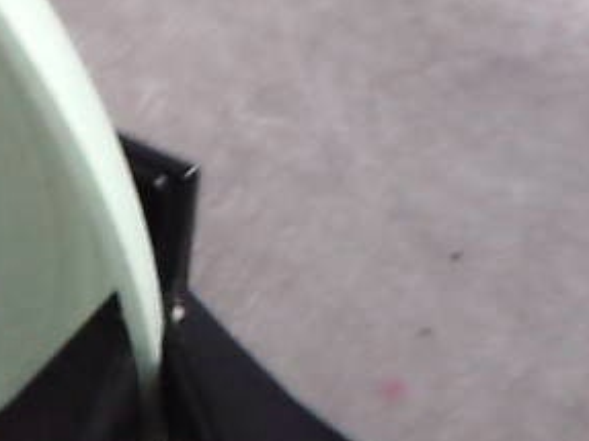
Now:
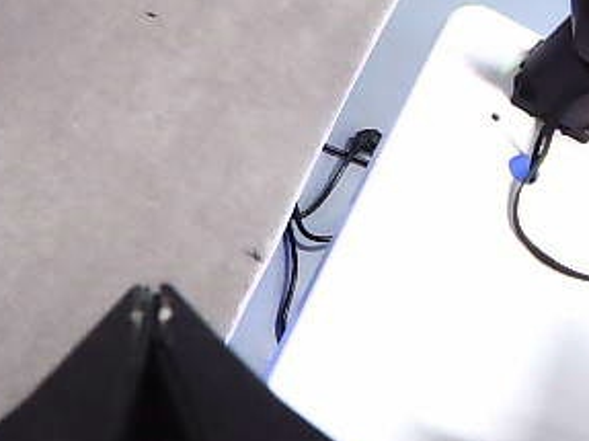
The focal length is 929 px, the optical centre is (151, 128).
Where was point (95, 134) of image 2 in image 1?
out of view
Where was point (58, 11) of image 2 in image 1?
out of view
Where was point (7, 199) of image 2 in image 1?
out of view
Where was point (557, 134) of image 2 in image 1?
out of view
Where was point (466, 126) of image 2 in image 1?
out of view
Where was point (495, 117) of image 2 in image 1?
out of view
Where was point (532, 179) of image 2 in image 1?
out of view
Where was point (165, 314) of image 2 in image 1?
on the gripper
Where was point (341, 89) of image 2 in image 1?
out of view
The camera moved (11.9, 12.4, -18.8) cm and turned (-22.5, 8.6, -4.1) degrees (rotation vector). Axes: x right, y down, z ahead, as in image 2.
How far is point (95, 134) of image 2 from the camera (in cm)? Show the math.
Same point in image 1: out of view, so can't triangulate
Depth: about 52.2 cm
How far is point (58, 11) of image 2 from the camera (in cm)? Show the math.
Same point in image 1: out of view, so can't triangulate
Depth: about 55.4 cm
